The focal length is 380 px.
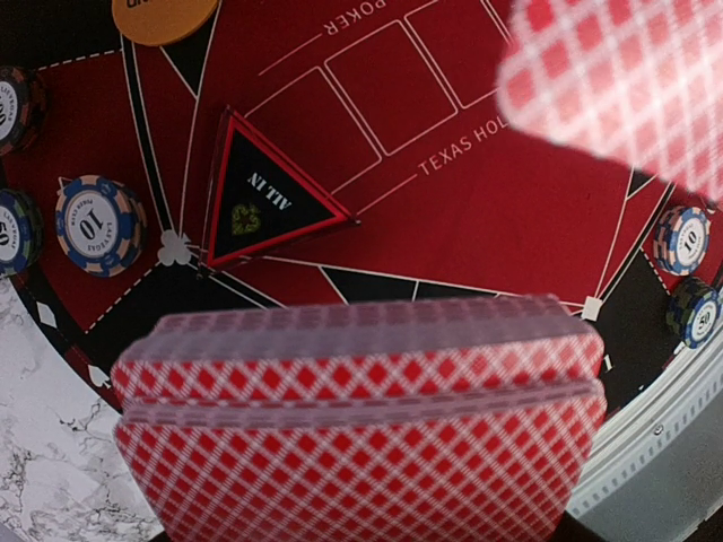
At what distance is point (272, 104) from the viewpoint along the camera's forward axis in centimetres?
13.3

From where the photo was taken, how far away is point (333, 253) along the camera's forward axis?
155mm

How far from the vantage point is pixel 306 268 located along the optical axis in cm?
15.6

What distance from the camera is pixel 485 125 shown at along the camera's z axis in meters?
0.145

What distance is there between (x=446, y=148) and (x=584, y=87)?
0.077m

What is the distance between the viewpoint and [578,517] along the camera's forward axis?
0.871 feet

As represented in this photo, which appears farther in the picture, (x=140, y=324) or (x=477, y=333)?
(x=140, y=324)

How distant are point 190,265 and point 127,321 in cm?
4.6

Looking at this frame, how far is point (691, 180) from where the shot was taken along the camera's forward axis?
0.164 meters

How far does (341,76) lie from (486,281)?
0.353ft

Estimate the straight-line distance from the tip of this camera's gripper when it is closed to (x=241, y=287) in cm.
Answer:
9.7

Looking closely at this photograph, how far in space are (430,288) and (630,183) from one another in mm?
120

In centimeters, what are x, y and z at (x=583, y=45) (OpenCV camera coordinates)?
(10.0, -10.8, 13.5)

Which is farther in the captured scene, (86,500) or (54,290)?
(86,500)

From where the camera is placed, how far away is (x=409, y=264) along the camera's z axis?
6.34 inches

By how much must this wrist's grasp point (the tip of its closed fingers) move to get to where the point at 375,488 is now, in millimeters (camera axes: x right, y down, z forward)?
(0, -28, -52)

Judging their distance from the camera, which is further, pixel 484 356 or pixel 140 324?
pixel 140 324

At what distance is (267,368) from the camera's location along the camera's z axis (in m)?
0.038

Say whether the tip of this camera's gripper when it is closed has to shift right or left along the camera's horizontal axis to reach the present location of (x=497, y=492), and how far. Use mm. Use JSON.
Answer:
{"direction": "right", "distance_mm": 16}

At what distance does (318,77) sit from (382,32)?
1.24 inches

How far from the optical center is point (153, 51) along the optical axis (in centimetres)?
11.8

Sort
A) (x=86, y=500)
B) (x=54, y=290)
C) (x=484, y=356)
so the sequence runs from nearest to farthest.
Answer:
(x=484, y=356) < (x=54, y=290) < (x=86, y=500)

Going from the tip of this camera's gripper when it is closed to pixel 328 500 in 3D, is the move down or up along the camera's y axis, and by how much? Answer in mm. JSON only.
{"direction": "up", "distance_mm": 25}

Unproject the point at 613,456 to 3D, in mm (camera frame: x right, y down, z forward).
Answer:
(195, 142, 238)

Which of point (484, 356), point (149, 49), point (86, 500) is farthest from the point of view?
point (86, 500)

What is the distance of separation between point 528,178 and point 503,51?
0.187ft

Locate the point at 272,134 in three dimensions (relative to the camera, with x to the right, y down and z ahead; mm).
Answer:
(-37, -55, 137)
